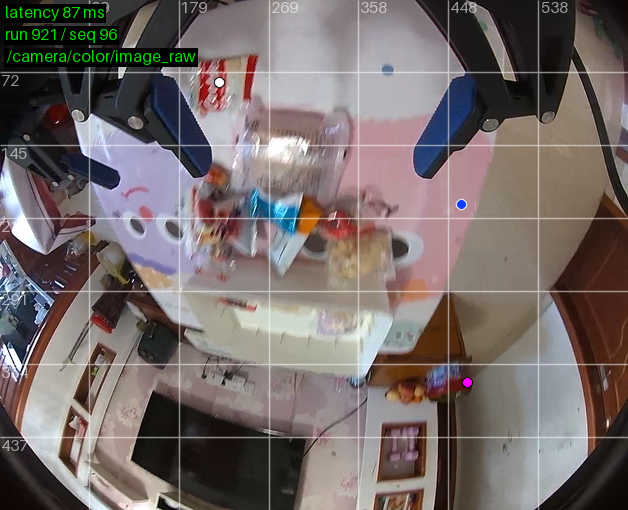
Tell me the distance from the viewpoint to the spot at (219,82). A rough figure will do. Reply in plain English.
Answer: Its depth is about 21 cm.
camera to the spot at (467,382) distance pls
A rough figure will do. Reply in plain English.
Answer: It's roughly 86 cm from the lens.
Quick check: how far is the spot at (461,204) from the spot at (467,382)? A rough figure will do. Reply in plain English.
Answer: roughly 108 cm
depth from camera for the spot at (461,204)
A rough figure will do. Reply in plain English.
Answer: Roughly 27 cm from the viewpoint.
